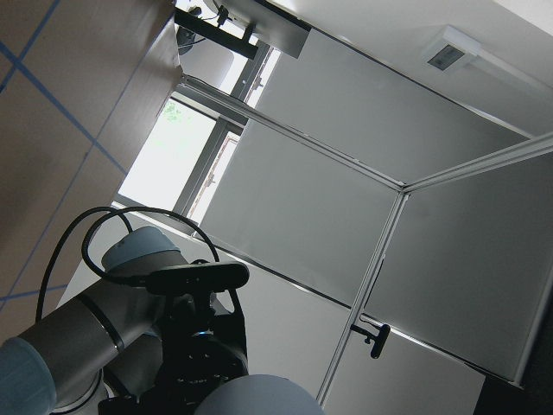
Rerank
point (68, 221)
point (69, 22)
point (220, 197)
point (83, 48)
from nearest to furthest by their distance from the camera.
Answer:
point (69, 22), point (83, 48), point (68, 221), point (220, 197)

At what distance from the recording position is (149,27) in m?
0.929

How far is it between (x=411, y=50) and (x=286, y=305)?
1.747 m

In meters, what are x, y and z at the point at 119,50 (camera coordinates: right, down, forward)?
(-0.329, -0.333, 0.840)

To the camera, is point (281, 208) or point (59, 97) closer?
point (59, 97)

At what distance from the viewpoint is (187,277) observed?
40.3 cm

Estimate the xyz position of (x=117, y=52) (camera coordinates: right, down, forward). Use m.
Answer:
(-0.331, -0.328, 0.836)

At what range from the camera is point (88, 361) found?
1.371ft

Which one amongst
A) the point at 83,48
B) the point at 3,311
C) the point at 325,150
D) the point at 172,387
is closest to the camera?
the point at 172,387

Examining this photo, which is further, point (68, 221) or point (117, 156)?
point (117, 156)

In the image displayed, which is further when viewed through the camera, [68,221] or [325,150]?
[325,150]

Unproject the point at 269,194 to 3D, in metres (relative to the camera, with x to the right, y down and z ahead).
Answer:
(-0.044, -0.085, 2.386)

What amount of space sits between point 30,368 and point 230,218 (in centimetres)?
196.2

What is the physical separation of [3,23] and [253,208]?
1.899 m

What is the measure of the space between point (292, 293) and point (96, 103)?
69.76 inches

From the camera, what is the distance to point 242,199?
2.357 metres

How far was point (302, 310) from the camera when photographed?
2.401 meters

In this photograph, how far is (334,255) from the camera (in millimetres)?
2451

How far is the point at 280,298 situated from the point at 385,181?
1.098 metres

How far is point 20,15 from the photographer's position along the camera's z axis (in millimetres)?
515

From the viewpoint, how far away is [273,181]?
2.393m

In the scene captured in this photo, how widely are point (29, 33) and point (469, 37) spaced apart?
2.326m

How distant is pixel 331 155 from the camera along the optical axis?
1.562m
